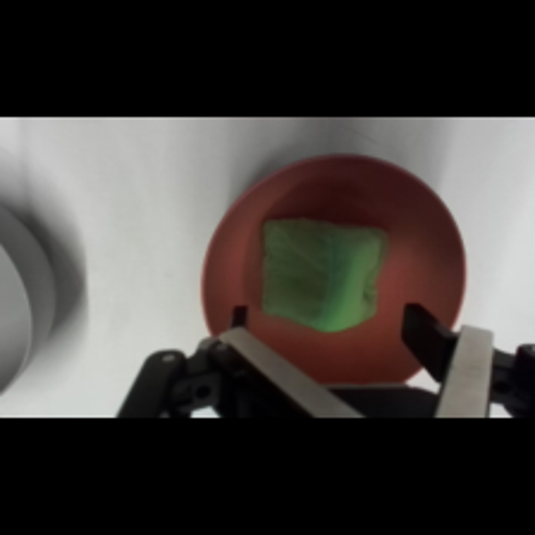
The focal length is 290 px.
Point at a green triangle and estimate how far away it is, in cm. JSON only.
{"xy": [321, 273], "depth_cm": 21.1}
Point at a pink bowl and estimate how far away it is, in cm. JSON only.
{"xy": [423, 232], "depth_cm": 20.4}
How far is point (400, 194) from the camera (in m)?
0.193
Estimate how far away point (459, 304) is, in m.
0.197
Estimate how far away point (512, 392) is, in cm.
10.1
